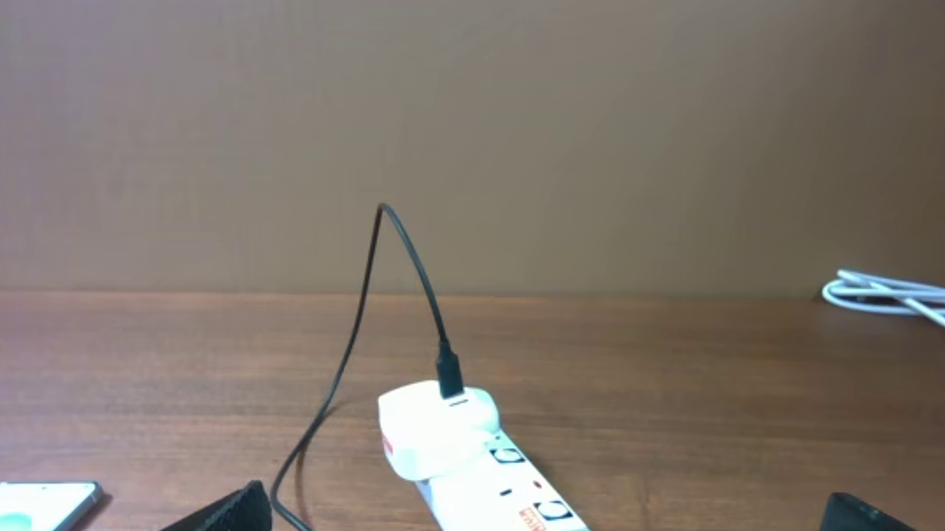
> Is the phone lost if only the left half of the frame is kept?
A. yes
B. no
B
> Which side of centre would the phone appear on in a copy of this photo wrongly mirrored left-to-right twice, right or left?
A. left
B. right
A
